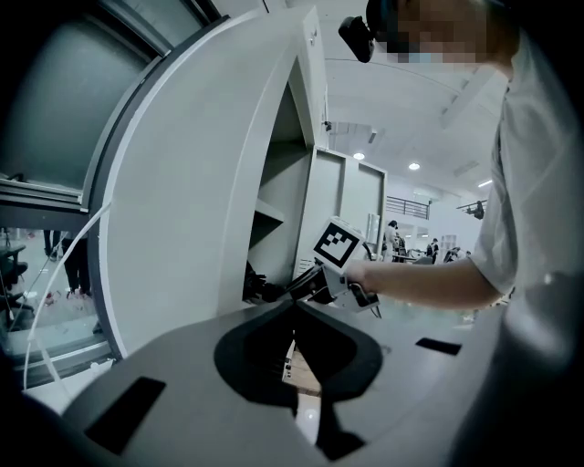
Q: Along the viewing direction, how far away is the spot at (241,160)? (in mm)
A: It's about 78 millimeters away.
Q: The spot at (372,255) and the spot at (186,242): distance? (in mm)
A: Roughly 438 millimeters.
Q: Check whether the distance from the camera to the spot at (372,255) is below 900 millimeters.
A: Yes
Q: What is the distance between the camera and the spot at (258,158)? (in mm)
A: Around 97 millimeters.
